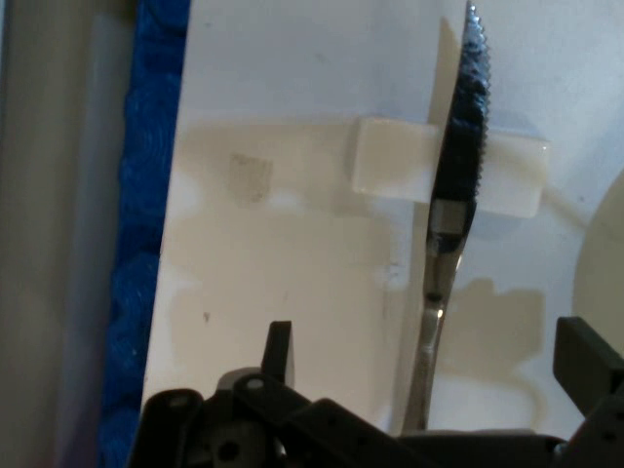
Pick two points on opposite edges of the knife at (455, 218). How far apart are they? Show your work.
Physical size ≈ 1.7 cm
Opposite edges: (429, 214), (472, 222)
Size in the image = sqrt((472 - 429)^2 + (222 - 214)^2) = 44 px
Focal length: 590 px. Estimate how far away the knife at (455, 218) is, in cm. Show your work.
Distance = focal length * physical size / size in the image = 590 * 1.7 / 44 = 22.8 cm
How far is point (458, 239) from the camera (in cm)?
24.4
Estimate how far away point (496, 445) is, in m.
0.104
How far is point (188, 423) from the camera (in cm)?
11.4
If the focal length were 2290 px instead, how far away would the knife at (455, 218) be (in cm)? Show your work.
Distance = focal length * physical size / size in the image = 2290 * 1.7 / 44 = 88.5 cm
